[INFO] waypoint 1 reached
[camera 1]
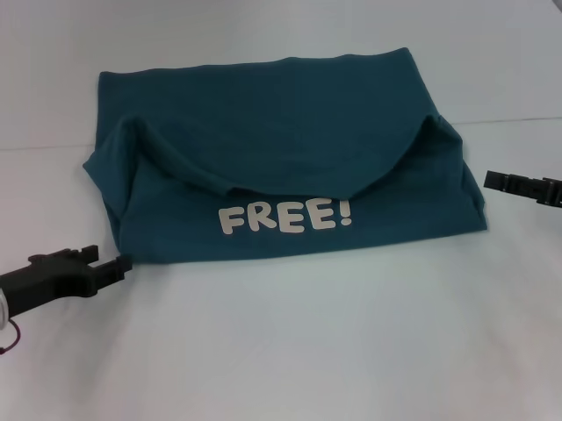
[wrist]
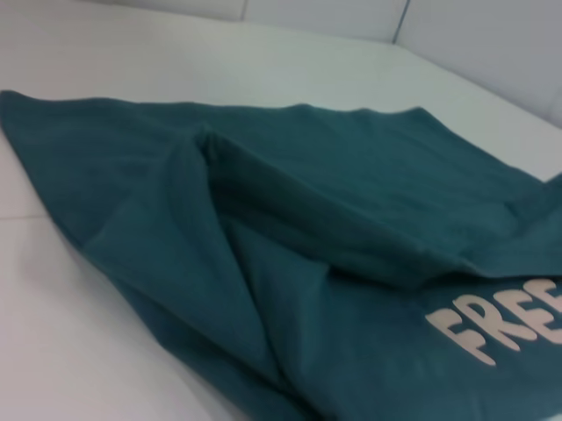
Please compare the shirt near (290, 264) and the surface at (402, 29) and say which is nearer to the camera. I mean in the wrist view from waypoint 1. shirt near (290, 264)
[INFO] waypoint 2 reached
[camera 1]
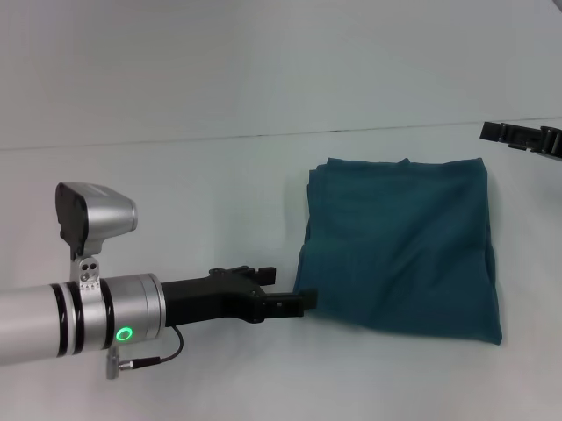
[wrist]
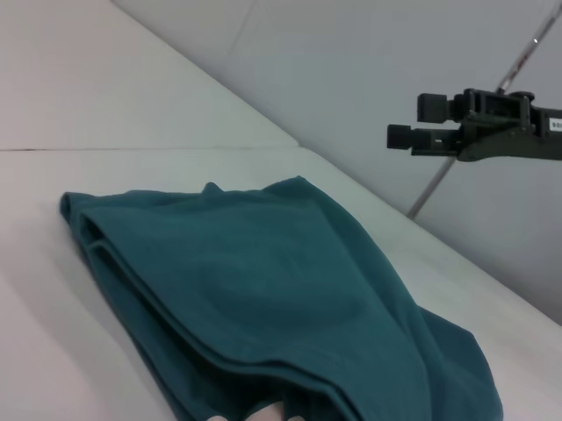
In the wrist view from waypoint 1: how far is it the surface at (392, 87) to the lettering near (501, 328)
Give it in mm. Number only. 563
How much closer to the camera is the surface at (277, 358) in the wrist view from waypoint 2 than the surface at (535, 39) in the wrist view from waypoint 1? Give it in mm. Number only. 706
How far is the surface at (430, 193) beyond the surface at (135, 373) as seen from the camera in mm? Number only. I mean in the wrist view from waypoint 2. 478
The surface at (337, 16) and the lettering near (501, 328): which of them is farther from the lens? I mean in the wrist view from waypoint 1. surface at (337, 16)
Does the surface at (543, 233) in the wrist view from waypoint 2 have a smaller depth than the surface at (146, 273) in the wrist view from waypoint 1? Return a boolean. false
